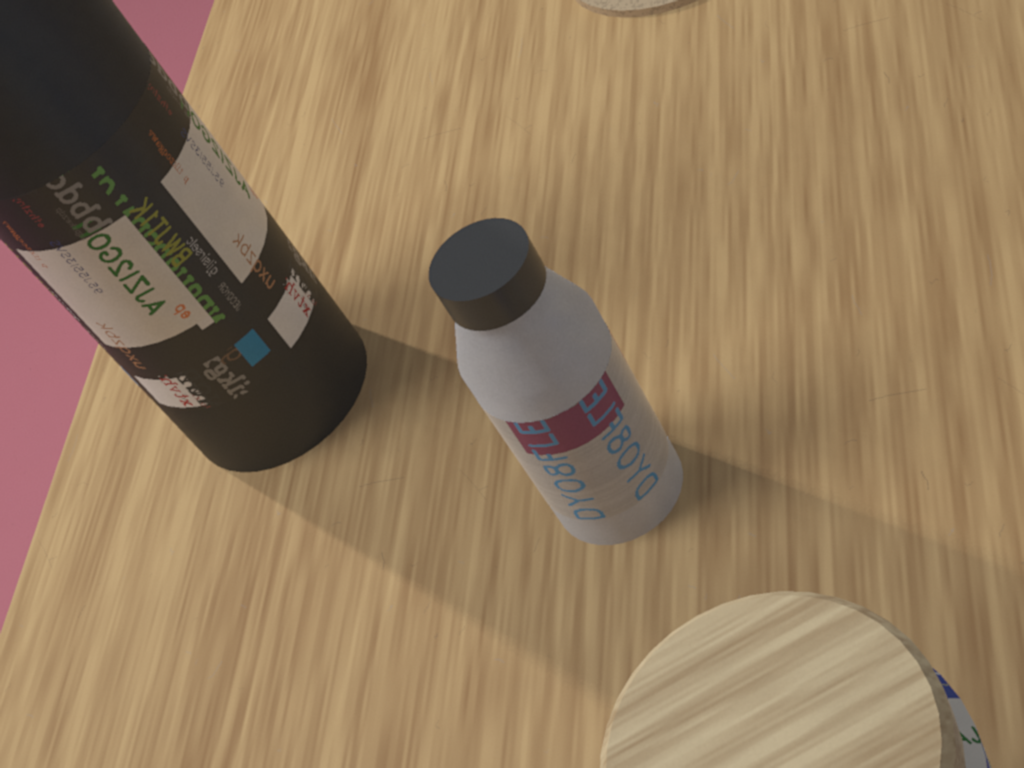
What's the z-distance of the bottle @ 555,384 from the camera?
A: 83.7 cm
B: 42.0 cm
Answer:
B
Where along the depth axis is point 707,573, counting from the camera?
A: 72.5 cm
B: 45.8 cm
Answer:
B
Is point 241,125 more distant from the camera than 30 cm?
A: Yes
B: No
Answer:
A
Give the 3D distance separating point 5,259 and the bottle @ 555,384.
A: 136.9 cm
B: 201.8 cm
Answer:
B
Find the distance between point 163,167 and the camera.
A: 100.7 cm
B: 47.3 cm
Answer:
B
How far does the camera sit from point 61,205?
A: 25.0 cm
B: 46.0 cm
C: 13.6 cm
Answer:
B
